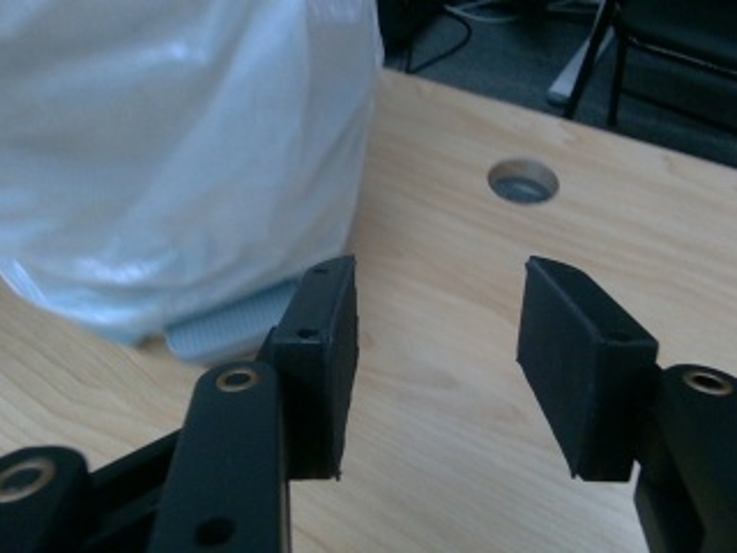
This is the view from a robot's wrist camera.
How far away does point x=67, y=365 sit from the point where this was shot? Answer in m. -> 0.277 metres.
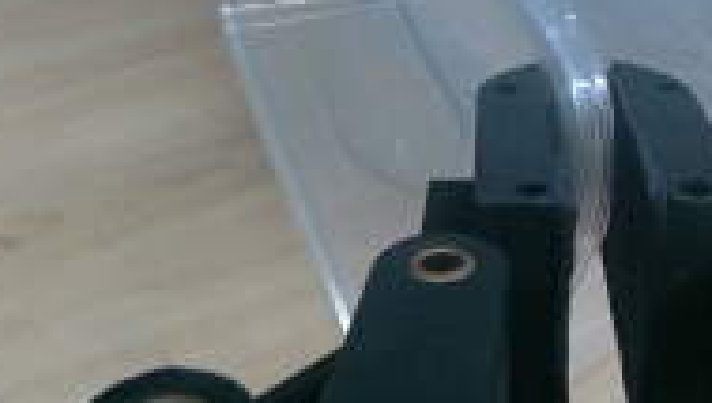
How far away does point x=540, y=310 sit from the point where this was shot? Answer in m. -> 0.081 metres.
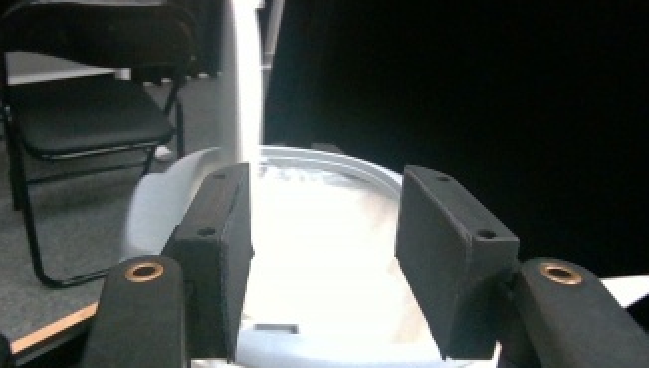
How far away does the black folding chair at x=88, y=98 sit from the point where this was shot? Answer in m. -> 1.199 metres.
